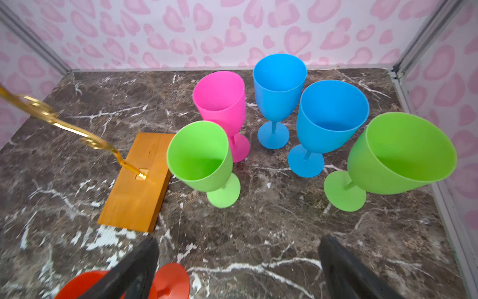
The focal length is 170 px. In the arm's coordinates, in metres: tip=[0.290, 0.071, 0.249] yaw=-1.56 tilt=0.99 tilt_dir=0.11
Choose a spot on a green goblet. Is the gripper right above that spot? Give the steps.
Green goblet: at (402, 156)
Spot straight below the gripper: (256, 250)
Error right in the image ≈ 0.209 m
Error up in the image ≈ 0.102 m
Image right, in the arm's axes = (cos(yaw), sin(yaw)) = (cos(-1.56), sin(-1.56)) = (0.011, -1.000)
Image up, in the arm's axes = (-sin(yaw), cos(yaw)) = (1.000, 0.011)
Move = error right × image right + error up × image up = 0.209 × (0.011, -1.000) + 0.102 × (1.000, 0.011) = (0.104, -0.208) m
New position = tip + move = (0.290, 0.071) + (0.104, -0.208) = (0.394, -0.137) m
Distance to move = √(0.104² + (-0.208)²) = 0.233 m
Lined up (within 0.02 m)? 0.233 ≥ 0.02, so no
